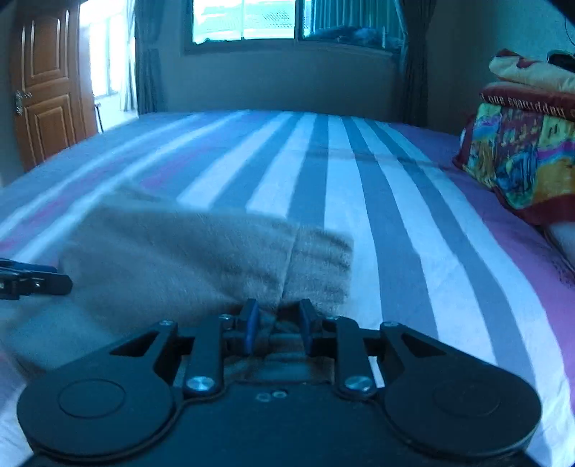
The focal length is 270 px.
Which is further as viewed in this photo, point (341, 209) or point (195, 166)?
point (195, 166)

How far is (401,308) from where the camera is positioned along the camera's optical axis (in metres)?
0.204

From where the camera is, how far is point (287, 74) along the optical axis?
62.61 inches

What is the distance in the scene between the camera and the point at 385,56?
1455 millimetres

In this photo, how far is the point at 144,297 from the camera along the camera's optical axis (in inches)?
5.55

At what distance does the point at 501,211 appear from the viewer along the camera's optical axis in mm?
389

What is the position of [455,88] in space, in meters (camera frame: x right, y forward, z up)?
(1.242, 1.391, 1.133)

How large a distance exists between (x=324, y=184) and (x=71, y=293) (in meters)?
0.364

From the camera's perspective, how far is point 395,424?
42 mm

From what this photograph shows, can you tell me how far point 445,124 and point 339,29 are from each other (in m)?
1.122

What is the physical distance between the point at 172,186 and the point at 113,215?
0.230 metres

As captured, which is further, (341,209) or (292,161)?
(292,161)

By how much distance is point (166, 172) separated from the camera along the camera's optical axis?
1.466ft

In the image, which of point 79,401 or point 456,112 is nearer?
point 79,401

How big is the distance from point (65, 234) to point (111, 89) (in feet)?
13.753

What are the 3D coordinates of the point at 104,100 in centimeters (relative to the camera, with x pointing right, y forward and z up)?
(-263.5, 287.3, 214.2)

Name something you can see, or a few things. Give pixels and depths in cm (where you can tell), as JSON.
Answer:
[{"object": "wooden door", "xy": [43, 104]}, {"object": "striped bedsheet", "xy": [359, 172], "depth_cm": 45.9}]

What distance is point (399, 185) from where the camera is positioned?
41.9 centimetres
